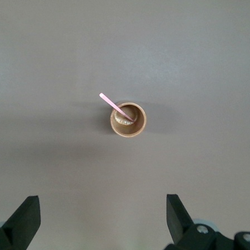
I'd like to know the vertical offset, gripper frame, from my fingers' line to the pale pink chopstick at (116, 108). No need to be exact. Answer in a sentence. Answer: Move 5 cm up.
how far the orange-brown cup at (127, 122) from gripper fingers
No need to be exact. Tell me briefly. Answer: Around 44 cm, I'd say.
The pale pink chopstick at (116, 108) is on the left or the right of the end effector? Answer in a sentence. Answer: Pretty sure it's right.
